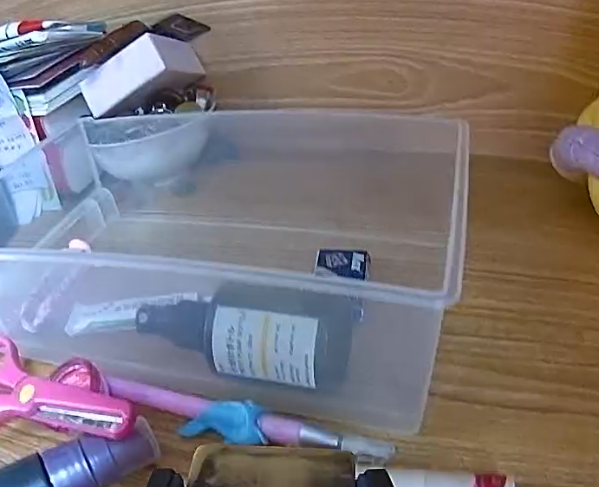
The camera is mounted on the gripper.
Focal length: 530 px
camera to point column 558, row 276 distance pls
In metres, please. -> 0.277 metres
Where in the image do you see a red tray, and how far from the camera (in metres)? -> I can't see the red tray here.
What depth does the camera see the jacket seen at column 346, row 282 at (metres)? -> I can't tell, because I don't see any jacket.
